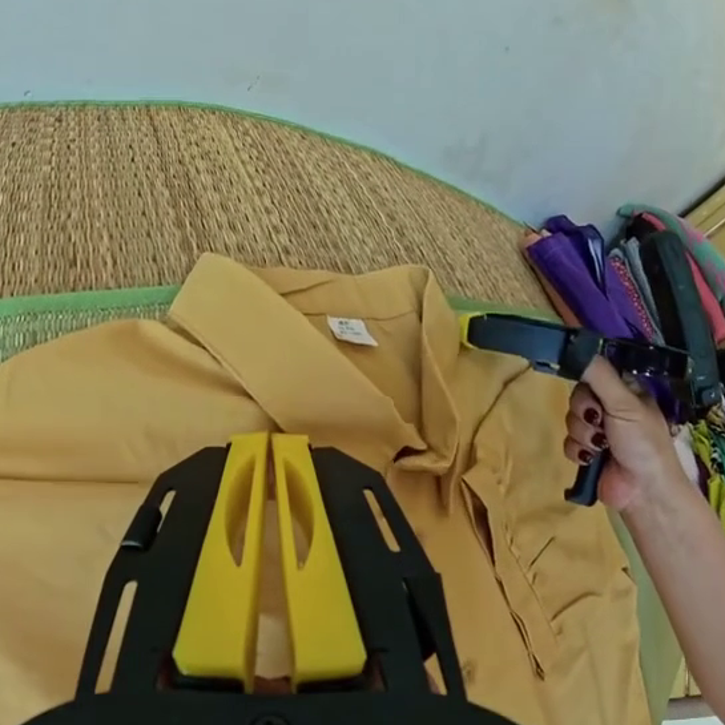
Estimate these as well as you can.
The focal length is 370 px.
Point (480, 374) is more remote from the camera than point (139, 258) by 0.14 meters.
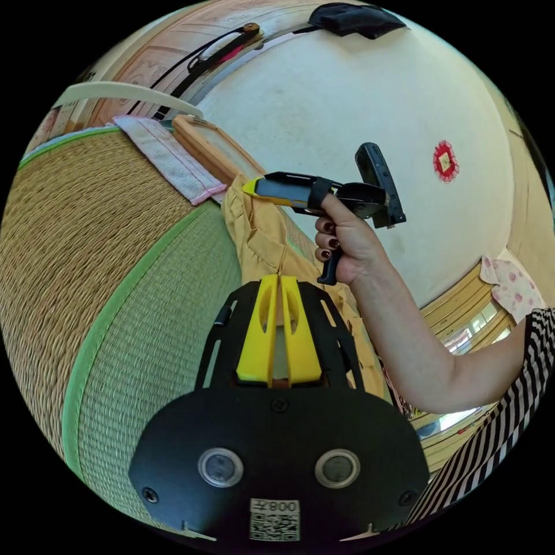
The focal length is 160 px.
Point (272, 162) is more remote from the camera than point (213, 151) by 0.45 meters.
